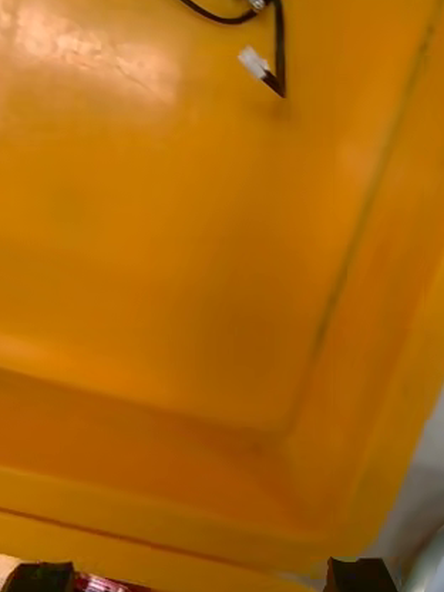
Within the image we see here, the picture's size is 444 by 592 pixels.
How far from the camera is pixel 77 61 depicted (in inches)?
8.30

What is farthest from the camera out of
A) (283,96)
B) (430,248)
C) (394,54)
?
(394,54)

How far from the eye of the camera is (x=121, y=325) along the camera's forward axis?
233 mm

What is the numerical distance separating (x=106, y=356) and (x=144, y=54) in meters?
0.121

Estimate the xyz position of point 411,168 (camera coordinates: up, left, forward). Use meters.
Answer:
(0.046, -0.069, 0.207)

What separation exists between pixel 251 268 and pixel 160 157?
0.058 meters

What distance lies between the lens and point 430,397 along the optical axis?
0.181 metres

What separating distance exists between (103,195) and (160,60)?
0.182 ft

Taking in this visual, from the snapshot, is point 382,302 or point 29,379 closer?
point 382,302

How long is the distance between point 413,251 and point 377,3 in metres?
0.101

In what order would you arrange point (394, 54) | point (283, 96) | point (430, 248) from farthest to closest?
point (394, 54) > point (283, 96) > point (430, 248)

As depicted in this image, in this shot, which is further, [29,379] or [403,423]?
[29,379]

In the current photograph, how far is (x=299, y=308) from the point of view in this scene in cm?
23.9

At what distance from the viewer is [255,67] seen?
0.176 metres

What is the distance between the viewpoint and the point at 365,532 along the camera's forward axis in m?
0.189

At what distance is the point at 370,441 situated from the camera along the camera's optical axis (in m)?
0.183

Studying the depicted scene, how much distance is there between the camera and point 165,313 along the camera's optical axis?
0.768 feet

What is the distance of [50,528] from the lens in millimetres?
179

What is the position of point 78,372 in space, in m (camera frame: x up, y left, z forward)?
(-0.033, 0.061, 0.235)

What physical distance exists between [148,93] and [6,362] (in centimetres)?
12.4

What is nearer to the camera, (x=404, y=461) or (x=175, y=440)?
(x=404, y=461)

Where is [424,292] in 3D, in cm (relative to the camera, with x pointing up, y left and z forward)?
(0.1, -6.3, 17.6)

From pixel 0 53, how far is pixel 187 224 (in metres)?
0.094
